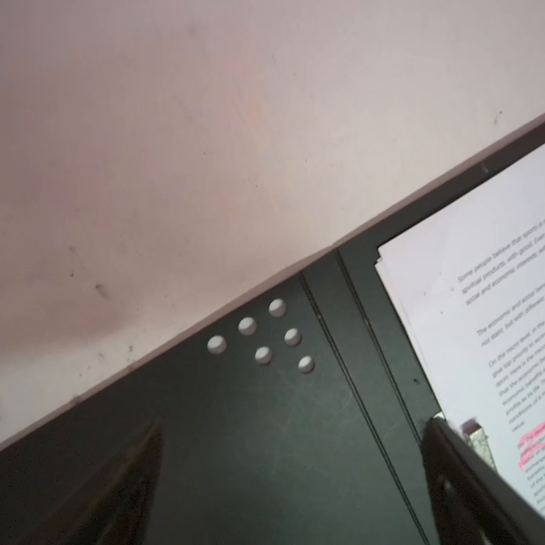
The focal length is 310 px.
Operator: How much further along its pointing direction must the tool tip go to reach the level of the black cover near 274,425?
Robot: 38 mm
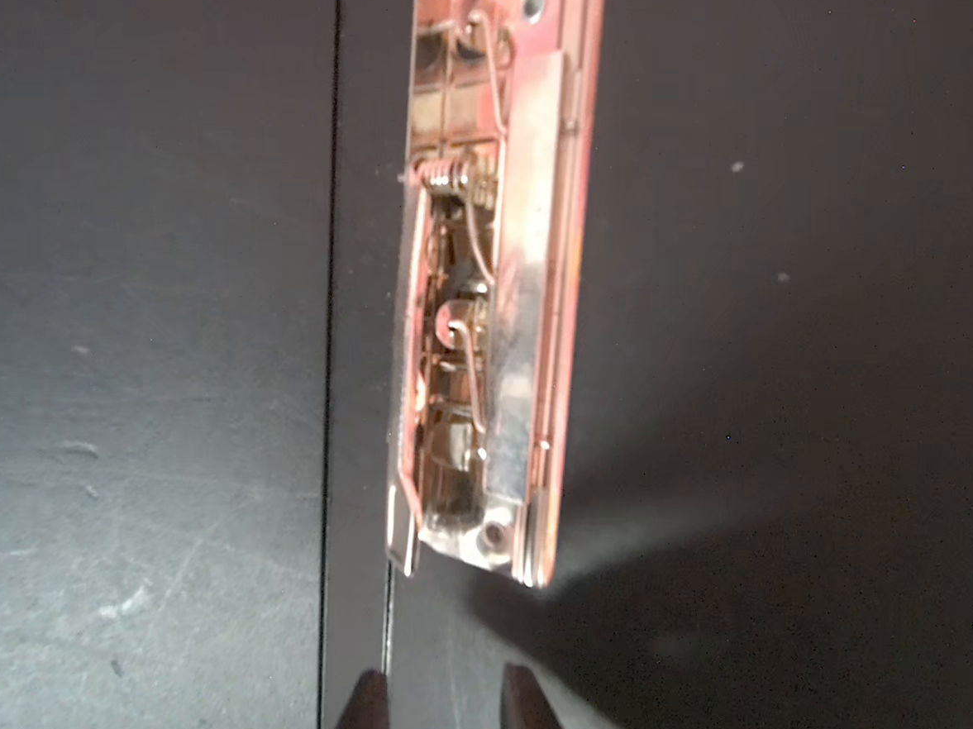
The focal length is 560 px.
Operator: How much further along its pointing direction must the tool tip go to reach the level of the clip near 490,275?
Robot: 35 mm
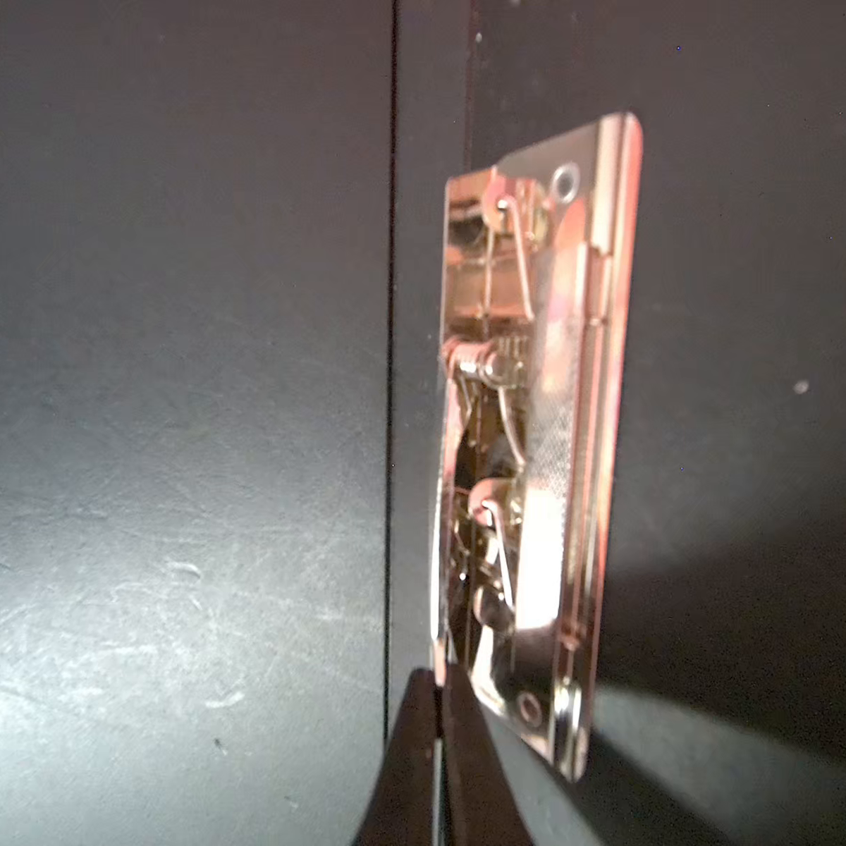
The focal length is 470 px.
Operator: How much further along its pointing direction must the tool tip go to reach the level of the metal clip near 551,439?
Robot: 20 mm
